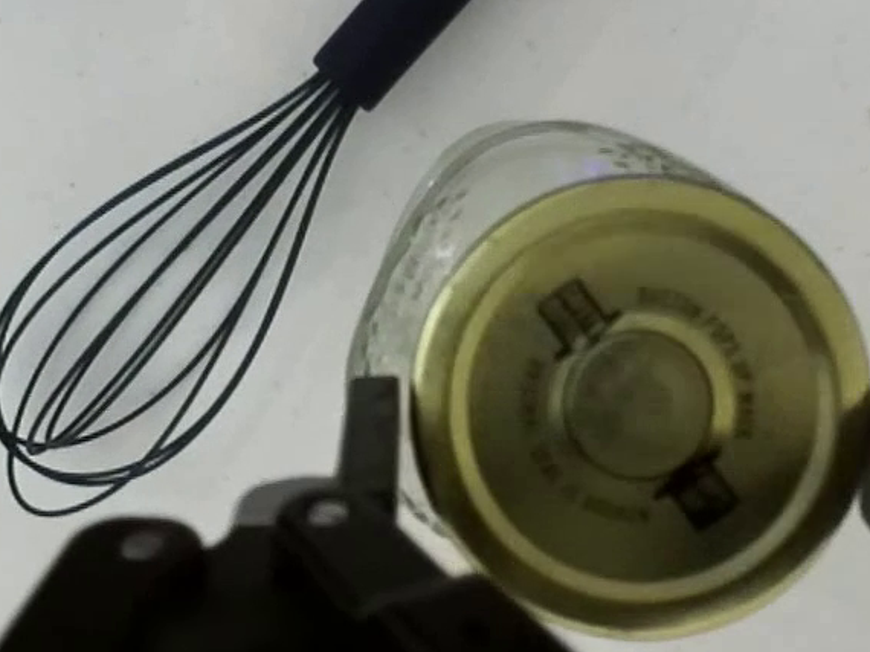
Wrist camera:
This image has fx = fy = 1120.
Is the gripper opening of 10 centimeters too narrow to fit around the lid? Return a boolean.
false
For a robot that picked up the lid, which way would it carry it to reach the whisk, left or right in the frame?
left
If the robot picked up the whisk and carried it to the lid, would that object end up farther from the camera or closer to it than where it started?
closer
